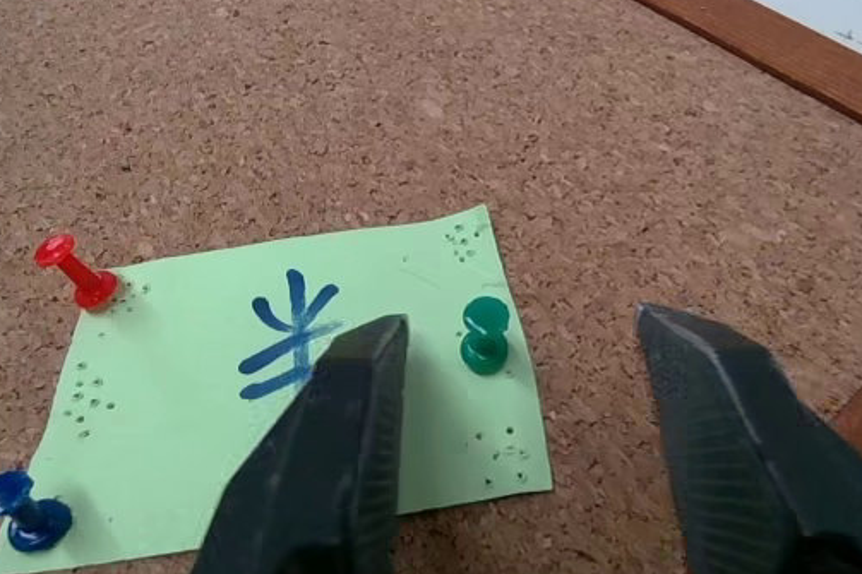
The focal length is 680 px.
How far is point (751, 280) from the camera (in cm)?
11.5
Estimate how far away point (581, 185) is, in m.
0.130
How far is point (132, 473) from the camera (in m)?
0.100
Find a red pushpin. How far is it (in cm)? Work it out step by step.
Pixel: (79, 271)
Opposite edges: (46, 239), (109, 302)
Span in the image = sqrt((109 - 46)**2 + (302 - 239)**2) = 89 px
Real span ~ 1.4 cm
Depth = focal length * real span / span in the image = 680 * 1.4 / 89 = 10.7 cm
